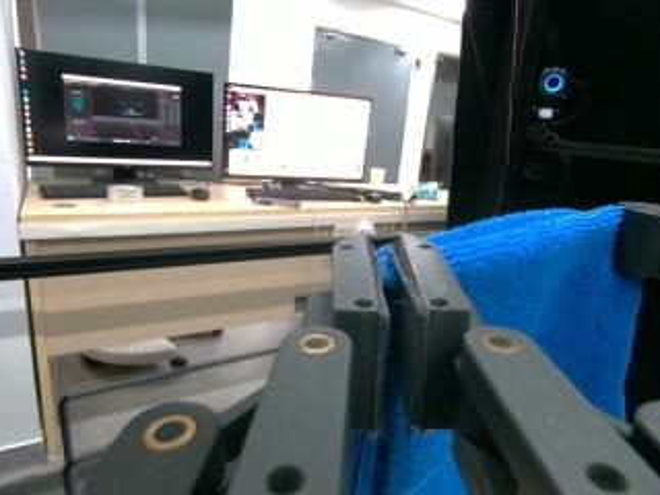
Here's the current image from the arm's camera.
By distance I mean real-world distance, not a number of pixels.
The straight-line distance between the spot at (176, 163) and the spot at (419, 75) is 4.335 m.
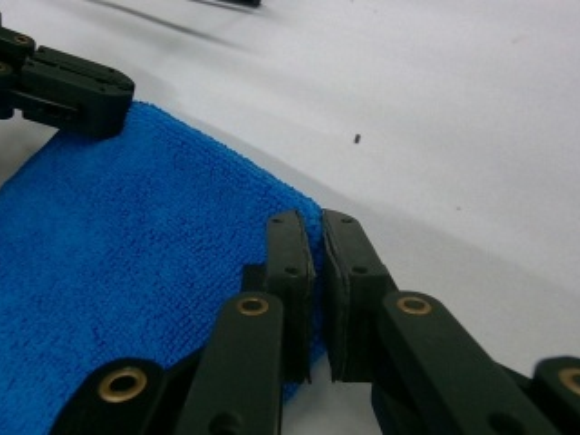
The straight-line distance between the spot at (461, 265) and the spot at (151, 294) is 0.086 m.
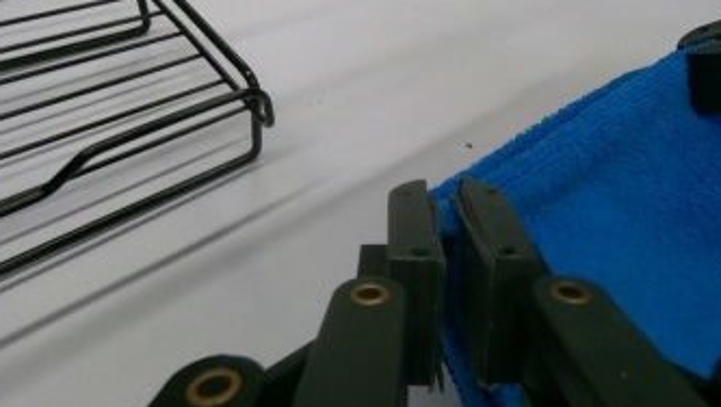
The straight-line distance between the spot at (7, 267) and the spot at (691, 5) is 0.477 m.
